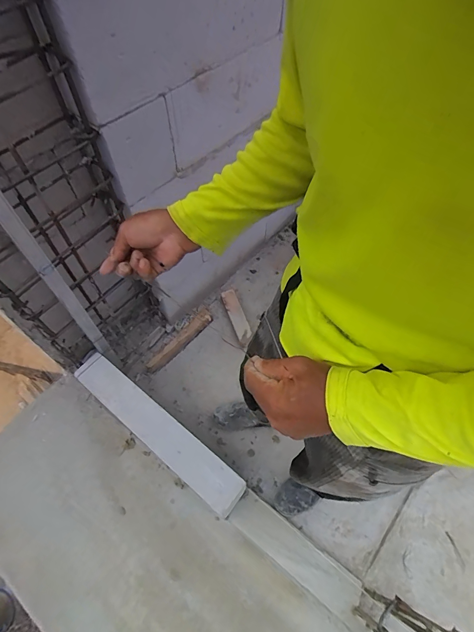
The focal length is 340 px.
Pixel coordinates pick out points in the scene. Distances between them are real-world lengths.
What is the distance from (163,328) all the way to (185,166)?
25.80 inches

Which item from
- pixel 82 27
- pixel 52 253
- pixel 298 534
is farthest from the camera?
pixel 298 534

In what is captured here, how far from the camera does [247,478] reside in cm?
110.0

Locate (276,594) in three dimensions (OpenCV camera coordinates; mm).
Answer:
(111, 783, 950)

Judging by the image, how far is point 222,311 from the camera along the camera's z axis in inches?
56.26

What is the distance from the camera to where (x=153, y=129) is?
0.756 metres

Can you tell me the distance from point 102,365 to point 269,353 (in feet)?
2.216

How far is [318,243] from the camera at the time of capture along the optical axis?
0.277 m

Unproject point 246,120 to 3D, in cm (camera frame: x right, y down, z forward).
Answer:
(2.8, -56.3, 97.6)

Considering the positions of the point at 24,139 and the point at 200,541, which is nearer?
the point at 24,139

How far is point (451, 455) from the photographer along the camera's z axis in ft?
0.892

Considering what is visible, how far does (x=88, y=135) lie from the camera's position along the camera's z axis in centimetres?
66.0

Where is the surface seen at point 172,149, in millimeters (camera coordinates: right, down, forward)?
(-159, -408, 826)

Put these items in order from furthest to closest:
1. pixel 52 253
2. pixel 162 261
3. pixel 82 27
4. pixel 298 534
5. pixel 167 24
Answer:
1. pixel 298 534
2. pixel 52 253
3. pixel 167 24
4. pixel 82 27
5. pixel 162 261

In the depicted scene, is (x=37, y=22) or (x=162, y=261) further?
(x=37, y=22)

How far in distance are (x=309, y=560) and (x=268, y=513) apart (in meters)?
0.160

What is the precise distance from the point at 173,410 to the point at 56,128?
0.905 meters

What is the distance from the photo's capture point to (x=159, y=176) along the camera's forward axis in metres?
0.846

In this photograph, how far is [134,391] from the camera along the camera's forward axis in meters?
0.998

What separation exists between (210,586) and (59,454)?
0.638 m

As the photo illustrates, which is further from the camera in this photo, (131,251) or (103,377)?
(103,377)

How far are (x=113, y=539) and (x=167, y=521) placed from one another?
16.3 cm

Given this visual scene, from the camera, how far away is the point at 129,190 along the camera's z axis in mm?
802
